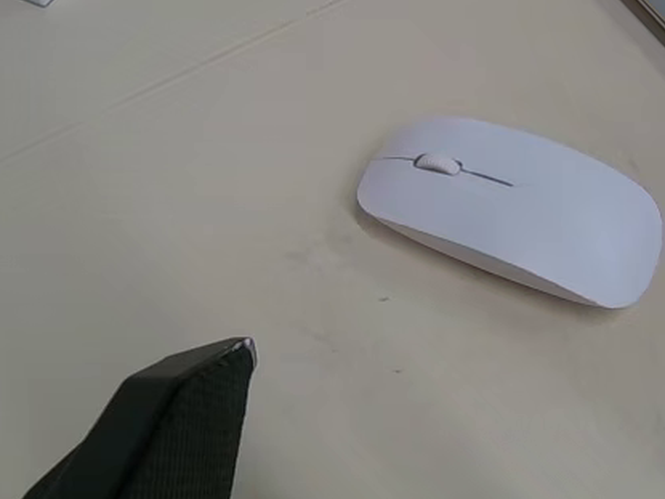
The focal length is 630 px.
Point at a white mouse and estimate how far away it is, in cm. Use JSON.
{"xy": [507, 201], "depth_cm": 22.3}
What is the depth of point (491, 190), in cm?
22.6
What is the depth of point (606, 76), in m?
0.263
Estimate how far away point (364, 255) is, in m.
0.224
